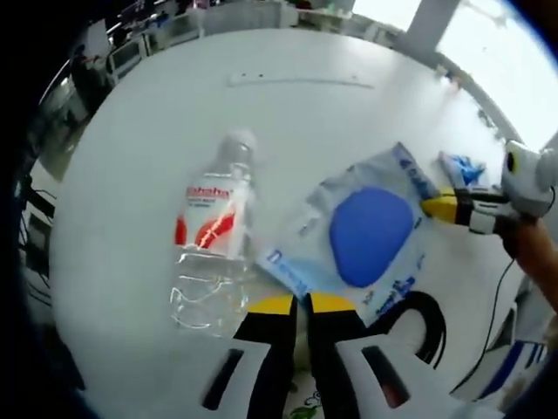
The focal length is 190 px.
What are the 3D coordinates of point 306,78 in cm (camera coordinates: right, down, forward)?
(1.9, -25.6, 27.7)

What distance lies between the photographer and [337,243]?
155mm

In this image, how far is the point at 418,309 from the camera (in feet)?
0.480

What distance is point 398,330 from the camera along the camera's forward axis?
5.44 inches

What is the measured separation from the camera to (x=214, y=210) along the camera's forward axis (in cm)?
10.5

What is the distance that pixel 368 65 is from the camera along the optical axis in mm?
368

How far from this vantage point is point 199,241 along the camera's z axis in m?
0.097

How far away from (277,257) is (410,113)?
374 millimetres

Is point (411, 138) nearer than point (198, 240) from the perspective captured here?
No

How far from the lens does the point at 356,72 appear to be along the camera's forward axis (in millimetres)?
324

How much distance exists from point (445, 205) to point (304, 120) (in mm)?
204

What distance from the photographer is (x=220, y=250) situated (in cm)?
10.0

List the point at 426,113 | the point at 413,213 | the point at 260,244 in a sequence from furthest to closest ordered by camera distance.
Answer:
the point at 426,113, the point at 413,213, the point at 260,244

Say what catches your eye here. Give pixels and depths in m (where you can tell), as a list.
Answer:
- black cable [427, 323]
- clear water bottle [212, 236]
- clear bag [353, 236]
- white table [331, 122]: 0.229 m

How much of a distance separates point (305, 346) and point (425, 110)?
514 millimetres

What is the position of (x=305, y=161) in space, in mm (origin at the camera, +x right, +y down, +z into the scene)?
(10, -59, 196)

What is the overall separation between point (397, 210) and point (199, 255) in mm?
184

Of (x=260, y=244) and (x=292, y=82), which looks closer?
(x=260, y=244)
